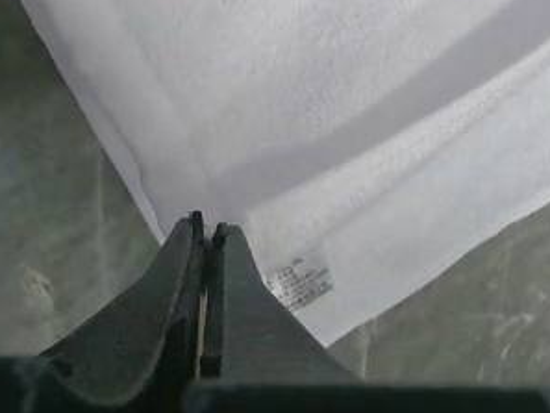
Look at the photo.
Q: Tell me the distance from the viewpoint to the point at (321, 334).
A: About 0.261 meters.
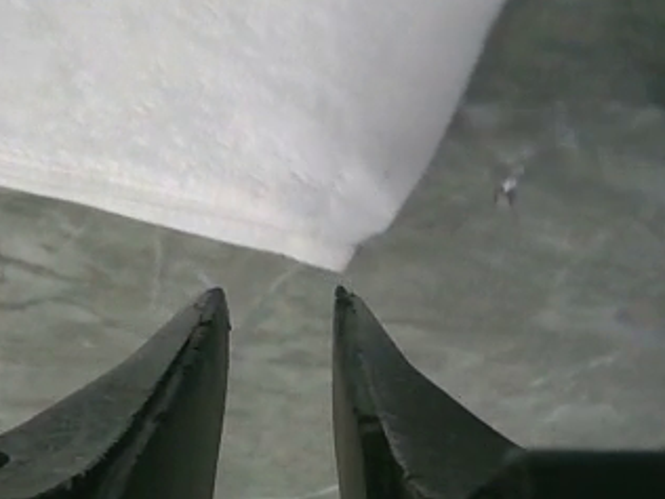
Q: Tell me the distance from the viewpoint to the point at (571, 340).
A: About 0.234 meters.
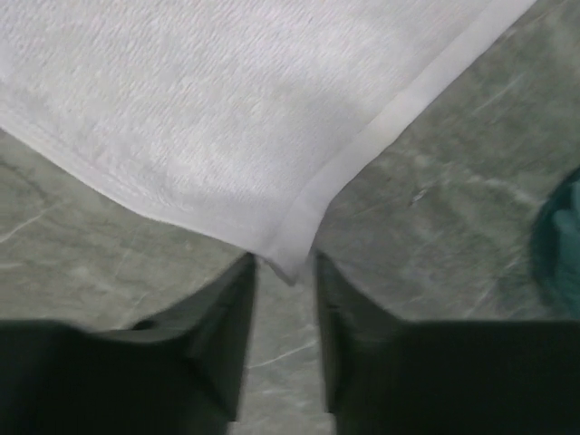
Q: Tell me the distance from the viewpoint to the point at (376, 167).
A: About 0.181 meters.
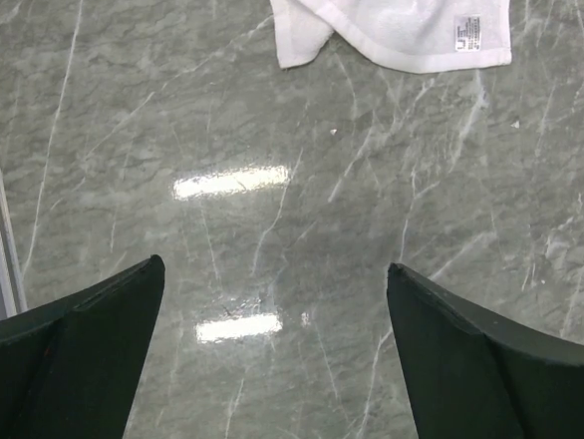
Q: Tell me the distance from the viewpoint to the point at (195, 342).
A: About 0.385 meters.
